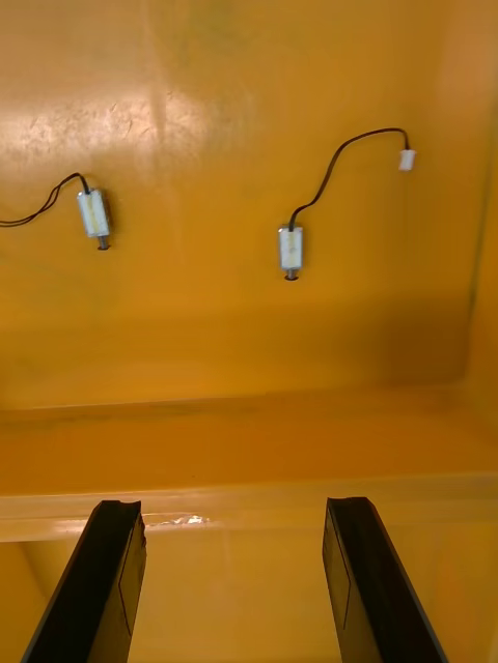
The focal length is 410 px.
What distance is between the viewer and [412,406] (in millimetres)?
221

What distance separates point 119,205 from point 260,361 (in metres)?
0.11

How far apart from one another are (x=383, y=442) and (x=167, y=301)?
0.13m

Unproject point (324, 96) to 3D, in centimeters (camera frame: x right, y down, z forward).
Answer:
(3.8, -10.0, 17.9)

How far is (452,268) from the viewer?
20.8 cm

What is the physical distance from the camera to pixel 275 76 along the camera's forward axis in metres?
0.18

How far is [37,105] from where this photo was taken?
183mm

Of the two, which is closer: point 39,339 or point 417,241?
point 417,241

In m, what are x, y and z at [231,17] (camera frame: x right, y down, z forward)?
(-0.003, -0.128, 0.169)

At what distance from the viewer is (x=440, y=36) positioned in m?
0.17

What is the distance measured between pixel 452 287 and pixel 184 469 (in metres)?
0.17

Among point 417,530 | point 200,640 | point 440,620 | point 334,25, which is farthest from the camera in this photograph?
point 200,640

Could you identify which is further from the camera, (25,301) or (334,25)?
(25,301)

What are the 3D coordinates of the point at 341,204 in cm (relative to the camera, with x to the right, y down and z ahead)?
(5.0, -5.7, 19.7)

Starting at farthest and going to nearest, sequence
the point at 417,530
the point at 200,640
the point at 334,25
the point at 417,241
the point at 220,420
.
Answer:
the point at 200,640
the point at 417,530
the point at 220,420
the point at 417,241
the point at 334,25

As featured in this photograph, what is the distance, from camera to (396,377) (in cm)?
23.4

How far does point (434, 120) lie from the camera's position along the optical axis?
0.596 feet

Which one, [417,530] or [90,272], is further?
[417,530]

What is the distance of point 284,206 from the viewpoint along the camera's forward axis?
198 mm

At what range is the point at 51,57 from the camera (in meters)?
0.18

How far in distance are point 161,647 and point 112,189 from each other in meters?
0.37

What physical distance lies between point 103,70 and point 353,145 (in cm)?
11.6

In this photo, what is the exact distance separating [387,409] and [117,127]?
19.7 centimetres
